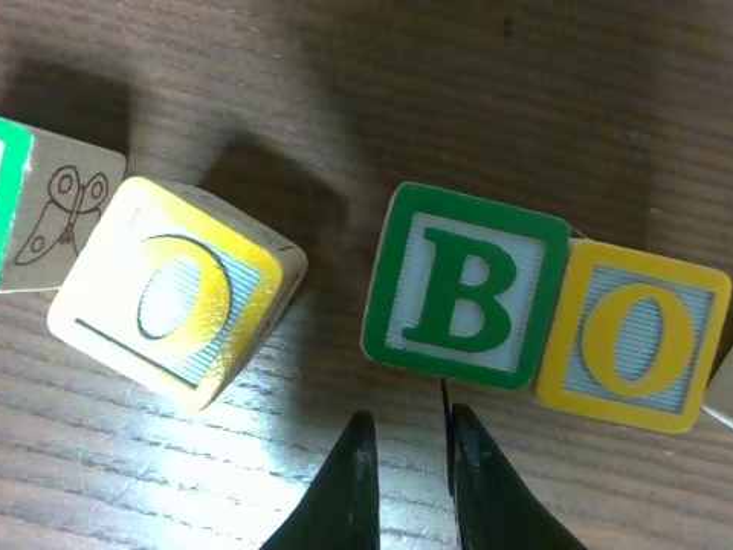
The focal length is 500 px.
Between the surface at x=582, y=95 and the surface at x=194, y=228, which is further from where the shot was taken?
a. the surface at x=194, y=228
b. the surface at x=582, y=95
b. the surface at x=582, y=95
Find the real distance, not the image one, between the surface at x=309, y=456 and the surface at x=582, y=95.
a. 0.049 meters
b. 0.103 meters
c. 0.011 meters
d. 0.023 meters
b. 0.103 meters
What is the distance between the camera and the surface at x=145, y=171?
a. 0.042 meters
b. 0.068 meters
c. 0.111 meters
c. 0.111 meters
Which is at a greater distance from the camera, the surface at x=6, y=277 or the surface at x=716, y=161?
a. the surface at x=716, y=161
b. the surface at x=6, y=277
a. the surface at x=716, y=161
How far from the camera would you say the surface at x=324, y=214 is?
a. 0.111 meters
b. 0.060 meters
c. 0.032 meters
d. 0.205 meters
a. 0.111 meters
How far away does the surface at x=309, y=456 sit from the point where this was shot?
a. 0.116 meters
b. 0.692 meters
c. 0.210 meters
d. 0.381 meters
a. 0.116 meters
